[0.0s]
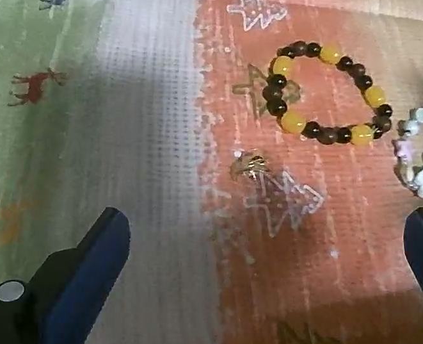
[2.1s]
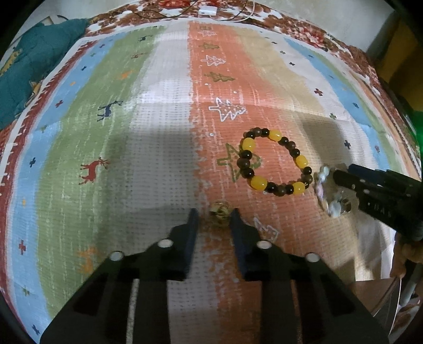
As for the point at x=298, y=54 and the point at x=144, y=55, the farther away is the point at x=298, y=54.
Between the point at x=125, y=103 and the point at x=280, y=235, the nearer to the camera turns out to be the point at x=280, y=235.
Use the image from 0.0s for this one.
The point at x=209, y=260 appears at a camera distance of 18.8 cm.
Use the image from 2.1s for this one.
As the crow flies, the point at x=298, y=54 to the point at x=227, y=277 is 52.3 cm.
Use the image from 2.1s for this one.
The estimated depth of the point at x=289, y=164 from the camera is 15.6 cm.
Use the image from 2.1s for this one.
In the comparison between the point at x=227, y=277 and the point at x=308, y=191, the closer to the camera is the point at x=227, y=277.
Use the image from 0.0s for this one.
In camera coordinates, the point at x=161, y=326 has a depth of 17.3 cm.
